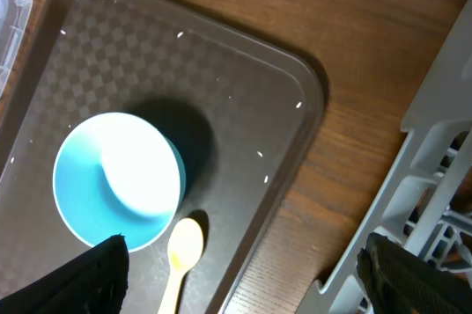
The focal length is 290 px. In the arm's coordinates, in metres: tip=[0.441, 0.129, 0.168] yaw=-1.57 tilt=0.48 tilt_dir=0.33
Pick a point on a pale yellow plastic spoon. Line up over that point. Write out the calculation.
Pale yellow plastic spoon: pixel (185, 248)
Where the gripper would land: (272, 195)
Gap right in the image ≈ -0.082 m
Gap up in the image ≈ -0.052 m
Image right, in the arm's axes = (cos(yaw), sin(yaw)) = (cos(-1.57), sin(-1.57)) = (0.001, -1.000)
Image up, in the arm's axes = (-sin(yaw), cos(yaw)) = (1.000, 0.001)
Move = gap right × image right + gap up × image up = -0.082 × (0.001, -1.000) + (-0.052) × (1.000, 0.001) = (-0.052, 0.082) m
Target = tip + move = (0.441, 0.129) + (-0.052, 0.082) = (0.389, 0.211) m
Length of the move = √((-0.052)² + 0.082²) = 0.097 m
Lined up already (within 0.02 m)? 0.097 ≥ 0.02, so no
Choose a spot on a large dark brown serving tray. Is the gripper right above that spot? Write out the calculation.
Large dark brown serving tray: pixel (140, 58)
Where the gripper would land: (272, 195)
Gap right in the image ≈ -0.132 m
Gap up in the image ≈ 0.135 m
Image right, in the arm's axes = (cos(yaw), sin(yaw)) = (cos(-1.57), sin(-1.57)) = (0.001, -1.000)
Image up, in the arm's axes = (-sin(yaw), cos(yaw)) = (1.000, 0.001)
Move = gap right × image right + gap up × image up = -0.132 × (0.001, -1.000) + 0.135 × (1.000, 0.001) = (0.135, 0.132) m
Target = tip + move = (0.441, 0.129) + (0.135, 0.132) = (0.576, 0.261) m
Length of the move = √(0.135² + 0.132²) = 0.189 m
Lined up (within 0.02 m)? 0.189 ≥ 0.02, so no
